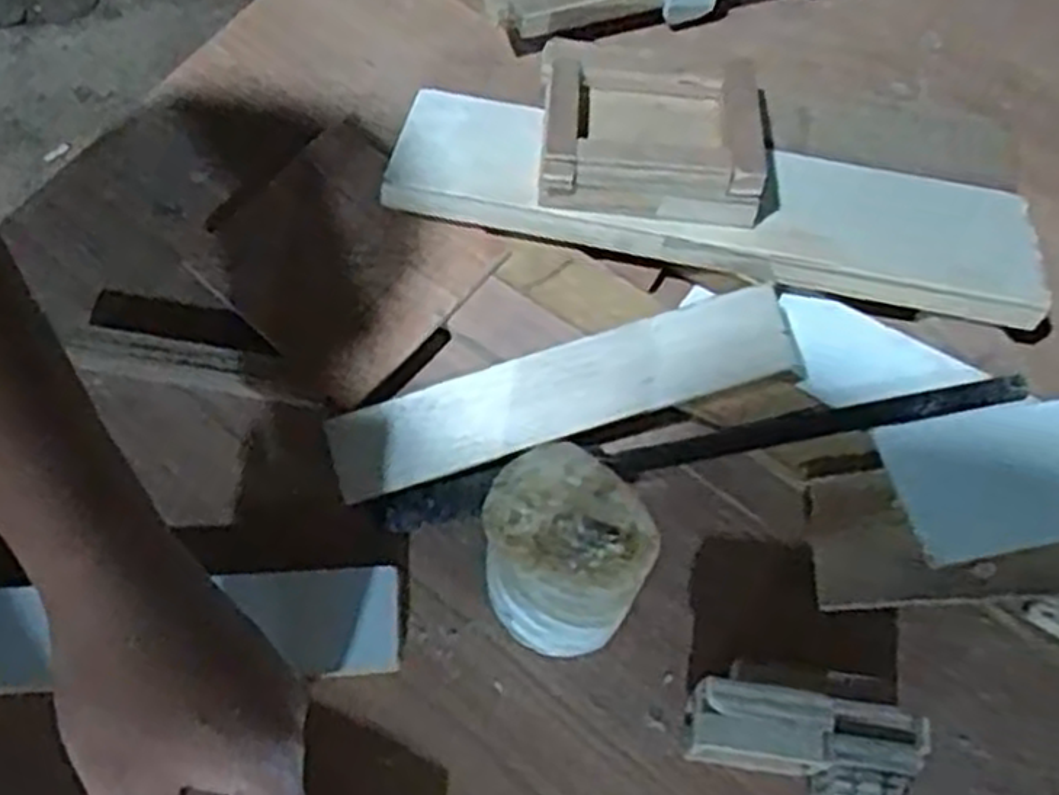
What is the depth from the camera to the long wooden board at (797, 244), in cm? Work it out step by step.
Edges: (393, 147), (1046, 274)
Actual span across the line of sight: about 34.2 cm
Apparent span = sqrt((1046 - 393)^2 + (274 - 147)^2) = 665 px
Focal length: about 1020 px
Depth = focal length * actual span / apparent span = 1020 * 34.2 / 665 = 52.5 cm
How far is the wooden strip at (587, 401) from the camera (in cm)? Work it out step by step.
Edges: (332, 461), (788, 326)
Actual span across the line of sight: about 22.4 cm
Apparent span = sqrt((788 - 332)^2 + (461 - 326)^2) = 476 px
Depth = focal length * actual span / apparent span = 1020 * 22.4 / 476 = 48.0 cm
